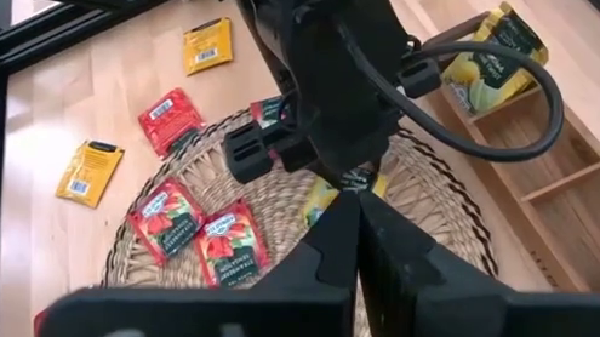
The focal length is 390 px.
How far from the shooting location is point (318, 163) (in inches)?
12.99

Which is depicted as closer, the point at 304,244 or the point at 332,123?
the point at 304,244

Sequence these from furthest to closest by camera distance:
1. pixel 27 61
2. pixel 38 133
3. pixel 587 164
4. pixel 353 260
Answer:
pixel 27 61, pixel 38 133, pixel 587 164, pixel 353 260

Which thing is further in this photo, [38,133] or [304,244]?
[38,133]

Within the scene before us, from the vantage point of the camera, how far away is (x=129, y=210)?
0.443 meters

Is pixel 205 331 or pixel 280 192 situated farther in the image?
pixel 280 192

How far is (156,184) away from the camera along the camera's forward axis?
1.457 ft

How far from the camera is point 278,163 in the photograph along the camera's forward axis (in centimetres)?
40.9

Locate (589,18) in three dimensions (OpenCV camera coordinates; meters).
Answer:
(0.296, -0.153, 0.379)

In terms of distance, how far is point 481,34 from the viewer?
338mm

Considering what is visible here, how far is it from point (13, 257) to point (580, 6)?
0.679 meters

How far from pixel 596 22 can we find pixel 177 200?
0.469m

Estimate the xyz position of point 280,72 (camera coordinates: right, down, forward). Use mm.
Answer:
(-14, -69, 278)

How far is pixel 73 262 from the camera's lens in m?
0.440

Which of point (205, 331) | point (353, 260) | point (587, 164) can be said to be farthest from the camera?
point (587, 164)

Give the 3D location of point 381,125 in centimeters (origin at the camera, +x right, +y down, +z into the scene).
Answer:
(5.3, -2.8, 25.5)

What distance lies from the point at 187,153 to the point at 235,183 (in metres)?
0.076

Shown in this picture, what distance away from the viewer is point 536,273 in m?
0.311

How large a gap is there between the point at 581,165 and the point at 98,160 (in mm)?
499

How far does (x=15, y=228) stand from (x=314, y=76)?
457 millimetres

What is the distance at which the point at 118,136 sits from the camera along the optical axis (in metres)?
0.491

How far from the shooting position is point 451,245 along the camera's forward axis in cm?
33.4

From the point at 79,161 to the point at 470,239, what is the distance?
44.6 cm
